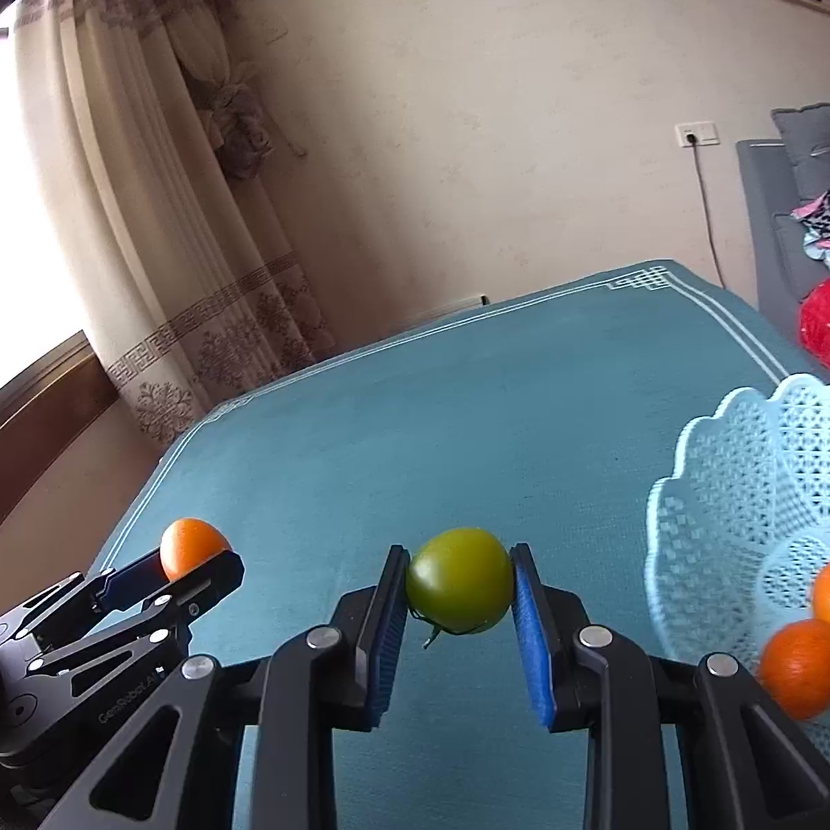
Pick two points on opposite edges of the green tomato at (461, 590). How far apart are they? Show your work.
True size ≈ 2.8 cm
Edge pixels: (449, 530), (470, 633)
Size in the image = √((470 − 449)² + (633 − 530)²) = 105 px
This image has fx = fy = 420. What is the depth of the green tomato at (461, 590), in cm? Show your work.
Distance from the camera = focal length × true size ÷ size in the image = 420 × 2.8 ÷ 105 = 11.2 cm
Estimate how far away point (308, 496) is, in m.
0.35
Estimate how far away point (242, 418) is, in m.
0.55
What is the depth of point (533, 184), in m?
1.21
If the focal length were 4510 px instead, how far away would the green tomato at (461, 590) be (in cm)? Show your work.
Distance from the camera = focal length × true size ÷ size in the image = 4510 × 2.8 ÷ 105 = 120.3 cm
